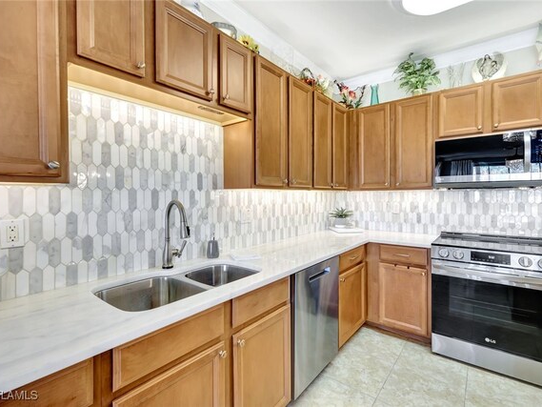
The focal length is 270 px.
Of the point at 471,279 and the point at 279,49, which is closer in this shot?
the point at 471,279

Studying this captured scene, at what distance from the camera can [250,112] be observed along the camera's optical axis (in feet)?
6.33

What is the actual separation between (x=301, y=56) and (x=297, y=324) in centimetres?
270

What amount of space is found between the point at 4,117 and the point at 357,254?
252 cm

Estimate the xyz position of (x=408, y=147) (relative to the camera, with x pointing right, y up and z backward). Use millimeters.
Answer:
(1466, 600, -2876)

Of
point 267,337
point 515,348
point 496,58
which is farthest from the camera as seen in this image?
point 496,58

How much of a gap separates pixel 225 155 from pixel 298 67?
156 cm

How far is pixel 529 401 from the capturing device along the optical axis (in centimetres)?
181

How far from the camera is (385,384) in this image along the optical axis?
2006 millimetres

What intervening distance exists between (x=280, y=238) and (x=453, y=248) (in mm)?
1528

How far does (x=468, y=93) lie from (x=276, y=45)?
6.17 ft

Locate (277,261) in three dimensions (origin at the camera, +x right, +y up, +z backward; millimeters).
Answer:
(48, -404, -1894)

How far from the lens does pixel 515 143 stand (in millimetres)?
2281

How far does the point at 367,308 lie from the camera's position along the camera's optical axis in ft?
9.17

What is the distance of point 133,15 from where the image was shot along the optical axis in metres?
1.28

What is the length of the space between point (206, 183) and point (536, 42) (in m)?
3.19

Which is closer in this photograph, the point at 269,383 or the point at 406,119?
the point at 269,383

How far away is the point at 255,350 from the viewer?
1488 mm

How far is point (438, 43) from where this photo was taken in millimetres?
2724

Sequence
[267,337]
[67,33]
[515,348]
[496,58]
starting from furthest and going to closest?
[496,58] > [515,348] > [267,337] > [67,33]

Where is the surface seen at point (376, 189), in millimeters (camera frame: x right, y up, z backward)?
(1214, 164, -3097)

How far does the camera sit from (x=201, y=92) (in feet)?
5.22

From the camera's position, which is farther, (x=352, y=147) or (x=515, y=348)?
(x=352, y=147)
